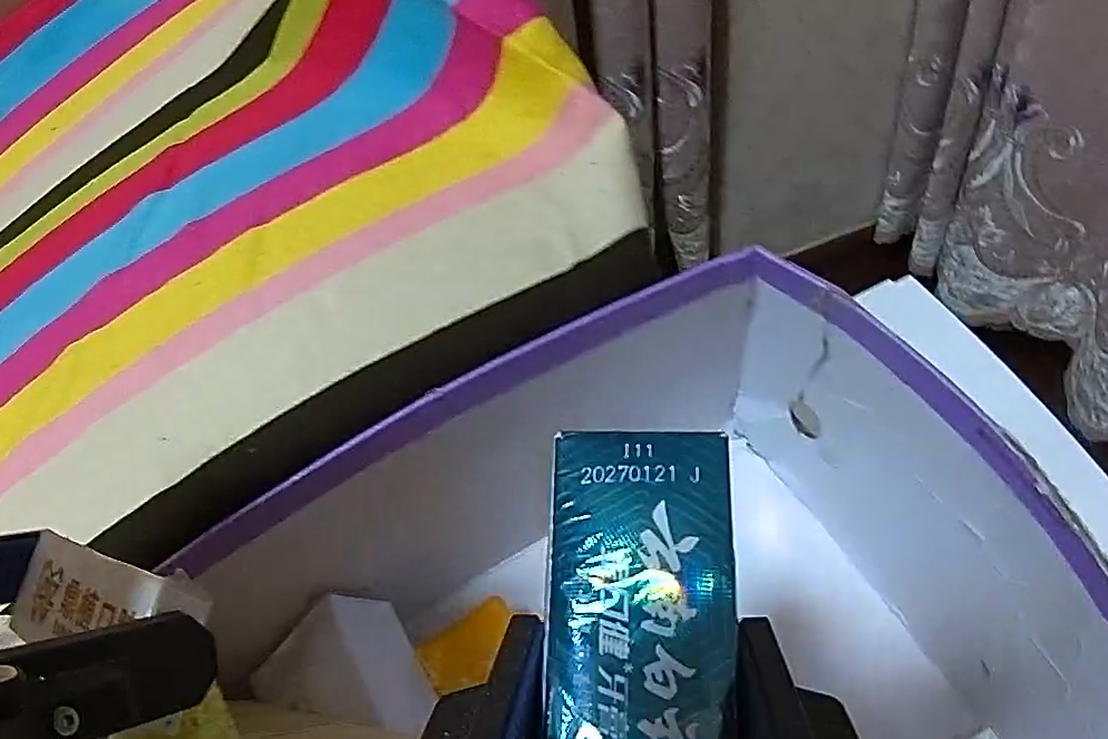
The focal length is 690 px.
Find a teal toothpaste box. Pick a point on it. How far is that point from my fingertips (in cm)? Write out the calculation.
Where the fingertips would meet: at (641, 641), depth ≈ 12.9 cm
Teal toothpaste box: at (642, 633), depth ≈ 10.1 cm
Forward = object depth − fingertip depth = 10.1 − 12.9 = -2.8 cm
Right of the fingertips ≈ 0.0 cm
Down from the fingertips ≈ -0.9 cm
Distance = √(forward² + right² + down²) = √((-2.8)² + 0.0² + (-0.9)²) = 2.9 cm
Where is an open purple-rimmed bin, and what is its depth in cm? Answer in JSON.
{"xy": [1100, 582], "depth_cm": 16.4}
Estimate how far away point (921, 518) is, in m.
0.236
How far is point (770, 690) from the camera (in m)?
0.093
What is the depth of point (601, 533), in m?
0.109
